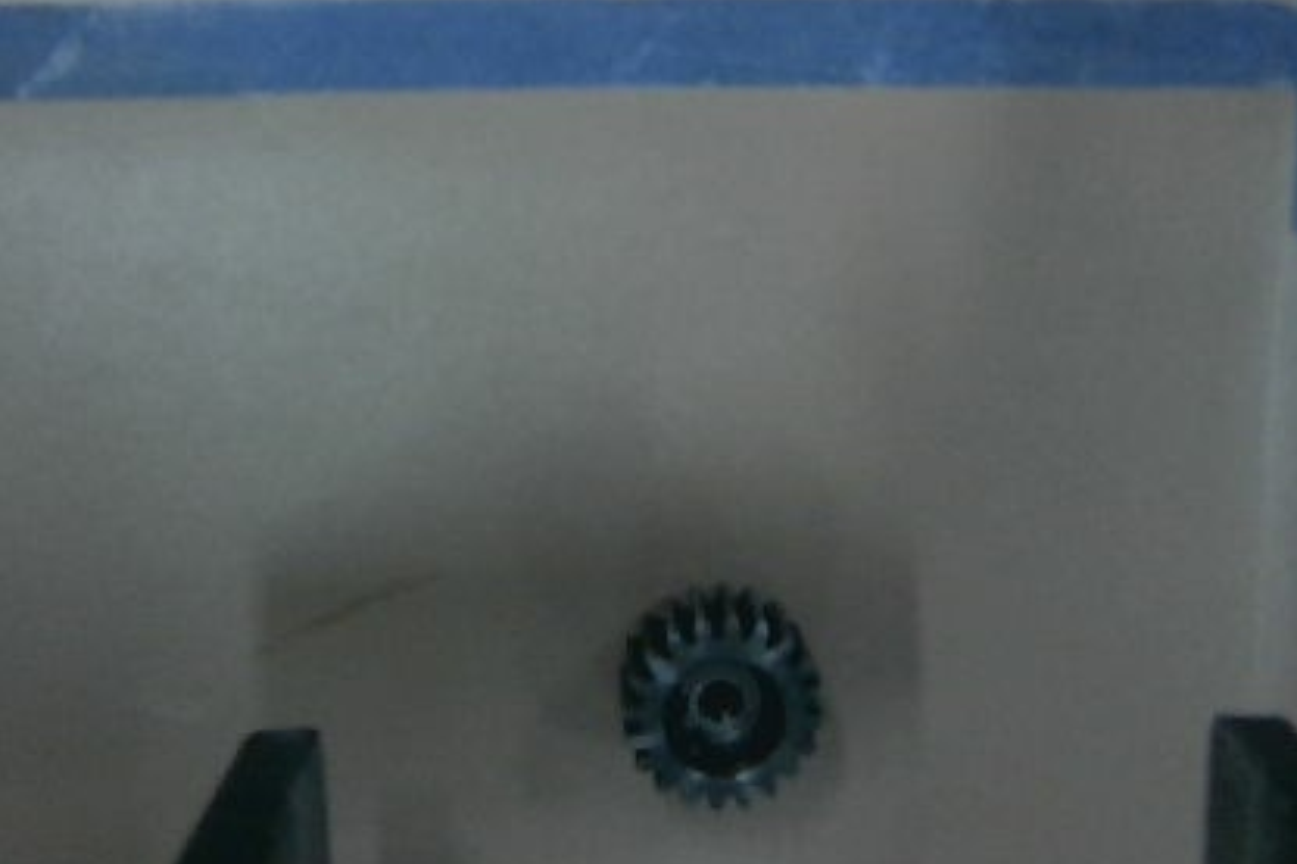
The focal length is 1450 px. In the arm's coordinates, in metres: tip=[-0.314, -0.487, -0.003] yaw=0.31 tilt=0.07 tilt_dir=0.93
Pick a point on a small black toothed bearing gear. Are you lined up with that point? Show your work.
Small black toothed bearing gear: pixel (721, 690)
Where the gripper would land: (756, 755)
Offset right in the image ≈ -0.003 m
Offset up in the image ≈ 0.007 m
Image right, in the arm's axes = (cos(yaw), sin(yaw)) = (cos(0.31), sin(0.31)) = (0.952, 0.305)
Image up, in the arm's axes = (-sin(yaw), cos(yaw)) = (-0.305, 0.952)
Move = offset right × image right + offset up × image up = -0.003 × (0.952, 0.305) + 0.007 × (-0.305, 0.952) = (-0.005, 0.006) m
Goal = tip + move = (-0.314, -0.487) + (-0.005, 0.006) = (-0.319, -0.481) m
Distance to move = √((-0.005)² + 0.006²) = 0.008 m
Lined up (within 0.02 m)? 0.008 < 0.02, so yes
